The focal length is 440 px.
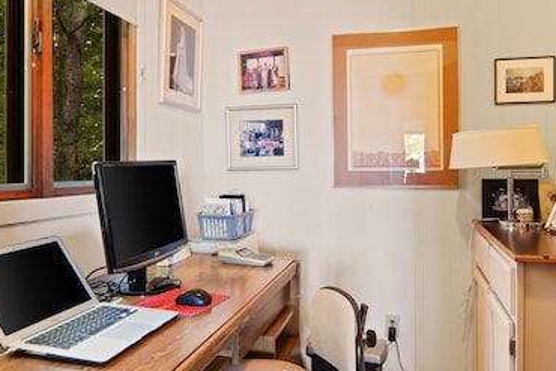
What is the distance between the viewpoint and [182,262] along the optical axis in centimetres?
203

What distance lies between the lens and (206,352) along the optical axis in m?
1.09

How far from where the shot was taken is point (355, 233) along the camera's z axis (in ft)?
7.91

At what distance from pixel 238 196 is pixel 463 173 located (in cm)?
120

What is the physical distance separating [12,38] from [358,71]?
1.60 m

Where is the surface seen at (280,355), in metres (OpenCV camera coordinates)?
(0.01, 0.74, 1.95)

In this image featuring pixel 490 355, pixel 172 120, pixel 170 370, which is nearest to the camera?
pixel 170 370

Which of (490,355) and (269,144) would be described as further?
(269,144)

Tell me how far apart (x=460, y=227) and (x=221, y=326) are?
1531 mm

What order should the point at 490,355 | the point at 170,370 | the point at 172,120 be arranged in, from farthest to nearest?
the point at 172,120 > the point at 490,355 > the point at 170,370

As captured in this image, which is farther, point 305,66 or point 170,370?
point 305,66

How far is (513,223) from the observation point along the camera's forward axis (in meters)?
1.94

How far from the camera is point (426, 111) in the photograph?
227cm

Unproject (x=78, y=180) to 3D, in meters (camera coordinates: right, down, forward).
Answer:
(-0.78, -0.02, 1.75)

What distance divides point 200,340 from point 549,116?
2.00 m

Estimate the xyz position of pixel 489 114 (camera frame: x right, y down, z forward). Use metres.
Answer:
(1.10, -0.37, 2.21)

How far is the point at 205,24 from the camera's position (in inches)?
101

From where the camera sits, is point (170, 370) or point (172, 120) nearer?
point (170, 370)

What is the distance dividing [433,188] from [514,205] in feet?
1.29

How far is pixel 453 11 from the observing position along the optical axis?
2.22m

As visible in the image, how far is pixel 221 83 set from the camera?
2.57 m

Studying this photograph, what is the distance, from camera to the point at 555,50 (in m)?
2.12

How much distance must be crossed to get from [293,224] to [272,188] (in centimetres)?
24
